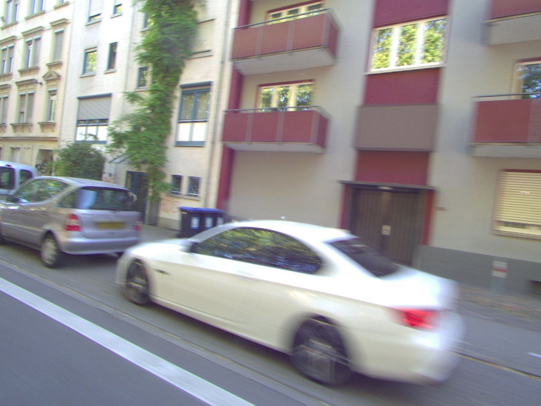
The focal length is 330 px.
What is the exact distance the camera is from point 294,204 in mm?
11656

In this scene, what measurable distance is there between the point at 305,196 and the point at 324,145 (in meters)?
1.77

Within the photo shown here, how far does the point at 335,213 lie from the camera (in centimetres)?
1074

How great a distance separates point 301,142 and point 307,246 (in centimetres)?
718

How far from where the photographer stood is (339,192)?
10717 mm

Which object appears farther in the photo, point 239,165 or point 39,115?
point 39,115

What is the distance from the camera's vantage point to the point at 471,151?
8.72 m

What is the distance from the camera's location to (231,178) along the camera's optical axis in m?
12.9

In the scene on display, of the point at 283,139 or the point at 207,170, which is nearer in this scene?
the point at 283,139

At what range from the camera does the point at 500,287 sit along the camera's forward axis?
677 centimetres

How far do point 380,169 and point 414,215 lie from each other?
5.54ft

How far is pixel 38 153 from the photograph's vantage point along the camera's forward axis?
20.2m

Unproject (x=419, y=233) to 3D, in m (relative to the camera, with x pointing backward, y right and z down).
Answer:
(-9.25, 4.14, 0.81)

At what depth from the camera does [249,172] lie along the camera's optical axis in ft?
41.4

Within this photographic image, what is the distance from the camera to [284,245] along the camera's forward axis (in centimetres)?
361

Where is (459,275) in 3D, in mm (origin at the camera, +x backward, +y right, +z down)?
(-8829, 5012, 1849)

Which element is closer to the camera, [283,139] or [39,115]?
[283,139]

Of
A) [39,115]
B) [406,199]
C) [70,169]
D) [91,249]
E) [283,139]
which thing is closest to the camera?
[91,249]

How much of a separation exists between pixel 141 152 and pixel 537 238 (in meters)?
12.5

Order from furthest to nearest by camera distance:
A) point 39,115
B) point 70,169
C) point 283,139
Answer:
point 39,115, point 70,169, point 283,139

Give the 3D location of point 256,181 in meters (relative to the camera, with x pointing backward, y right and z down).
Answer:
(-12.54, -0.53, -0.78)

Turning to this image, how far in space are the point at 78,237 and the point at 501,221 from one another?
9.66 meters

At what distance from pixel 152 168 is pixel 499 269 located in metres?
12.8
